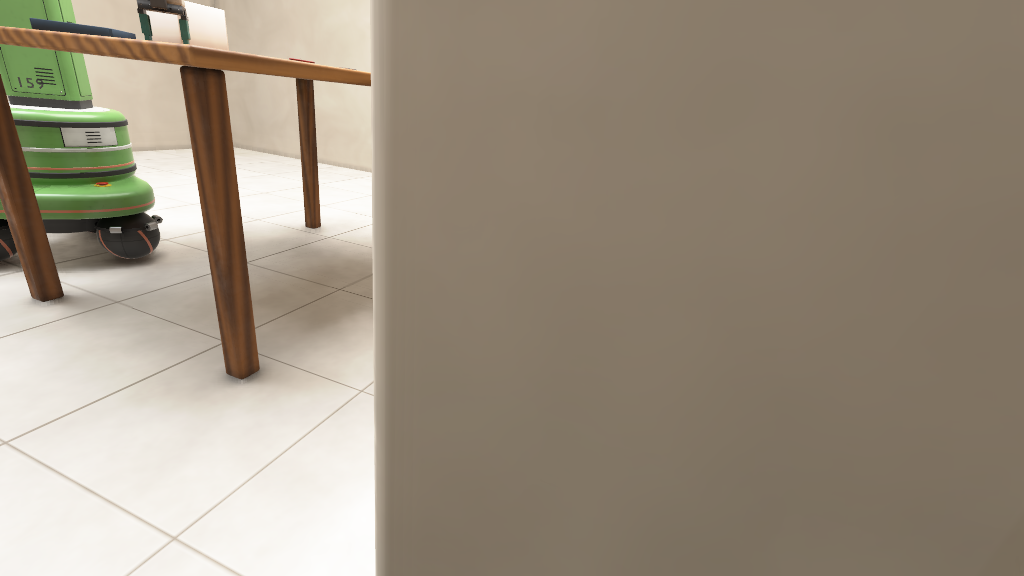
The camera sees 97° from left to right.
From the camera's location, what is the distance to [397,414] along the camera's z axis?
0.653 feet

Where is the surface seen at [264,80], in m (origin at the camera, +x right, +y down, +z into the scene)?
(-2.174, -1.823, 4.003)

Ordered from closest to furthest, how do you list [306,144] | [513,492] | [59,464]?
[513,492] < [59,464] < [306,144]

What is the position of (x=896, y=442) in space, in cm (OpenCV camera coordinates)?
(10.9, 4.4, 12.9)

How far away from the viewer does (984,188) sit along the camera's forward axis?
0.10 metres

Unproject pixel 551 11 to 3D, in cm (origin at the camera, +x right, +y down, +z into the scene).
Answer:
(1.1, -7.7, 12.6)

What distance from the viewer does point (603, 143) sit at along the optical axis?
0.13m

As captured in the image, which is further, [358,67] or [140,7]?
[358,67]

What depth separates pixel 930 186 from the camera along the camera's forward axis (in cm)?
10.8

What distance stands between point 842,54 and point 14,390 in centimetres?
147.3

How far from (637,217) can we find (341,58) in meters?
4.21

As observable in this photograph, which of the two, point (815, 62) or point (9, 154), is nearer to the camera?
point (815, 62)

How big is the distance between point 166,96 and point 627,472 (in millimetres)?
4899

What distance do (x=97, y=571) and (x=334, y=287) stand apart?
1.07 meters

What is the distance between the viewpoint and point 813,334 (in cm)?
12.8

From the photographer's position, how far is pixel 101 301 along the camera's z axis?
137.7 centimetres

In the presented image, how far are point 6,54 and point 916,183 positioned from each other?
229.9 centimetres

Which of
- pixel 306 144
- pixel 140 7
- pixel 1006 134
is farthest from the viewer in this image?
pixel 306 144

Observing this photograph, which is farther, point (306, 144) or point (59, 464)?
point (306, 144)

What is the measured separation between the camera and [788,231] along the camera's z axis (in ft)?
0.40

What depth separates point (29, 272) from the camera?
4.267 feet

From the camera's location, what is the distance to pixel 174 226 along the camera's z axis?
2078 mm

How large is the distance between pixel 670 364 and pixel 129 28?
480.9 centimetres
